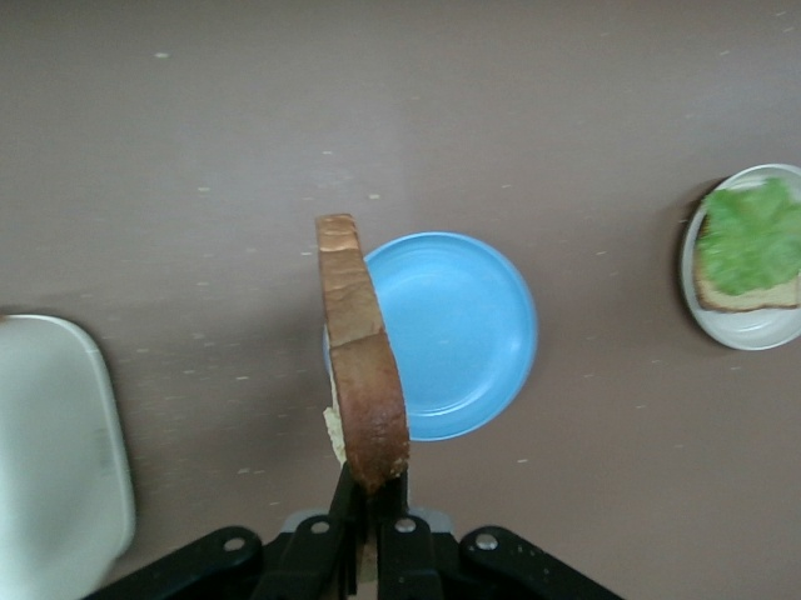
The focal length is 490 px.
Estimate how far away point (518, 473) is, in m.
0.515
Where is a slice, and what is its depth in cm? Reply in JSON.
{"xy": [363, 363], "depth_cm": 13.5}
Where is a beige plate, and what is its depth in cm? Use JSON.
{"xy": [752, 331], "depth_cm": 53.7}
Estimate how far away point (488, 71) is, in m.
0.456
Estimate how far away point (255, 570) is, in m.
0.107
